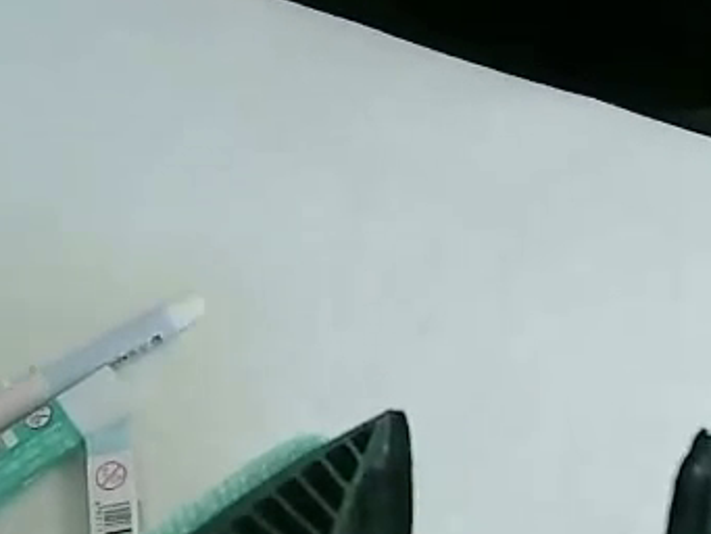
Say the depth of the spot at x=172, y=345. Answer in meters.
0.369 metres
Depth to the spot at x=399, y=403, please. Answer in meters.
0.356 metres
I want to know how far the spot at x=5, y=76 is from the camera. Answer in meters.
0.436 metres
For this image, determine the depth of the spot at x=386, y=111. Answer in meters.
0.425 metres
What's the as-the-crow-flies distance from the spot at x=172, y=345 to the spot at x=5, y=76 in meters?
0.156 metres
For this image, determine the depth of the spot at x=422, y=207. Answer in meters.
0.400 metres
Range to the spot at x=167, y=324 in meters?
0.366 metres
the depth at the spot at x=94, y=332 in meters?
0.372 metres
